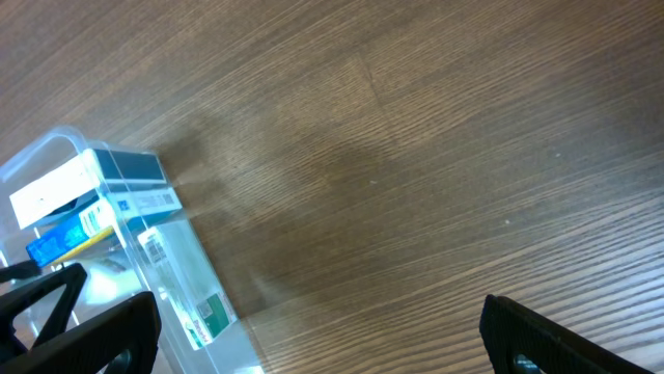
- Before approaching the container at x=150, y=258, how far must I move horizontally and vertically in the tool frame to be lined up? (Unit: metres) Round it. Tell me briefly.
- You'd move 0.16m to the left and 0.11m down.
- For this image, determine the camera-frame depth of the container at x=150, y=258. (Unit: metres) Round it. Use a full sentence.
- Seen from the camera, the container lies at a depth of 0.30m.
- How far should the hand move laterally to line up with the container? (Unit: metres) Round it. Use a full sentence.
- The TCP must translate sideways to align with the container, by 0.16m to the left.
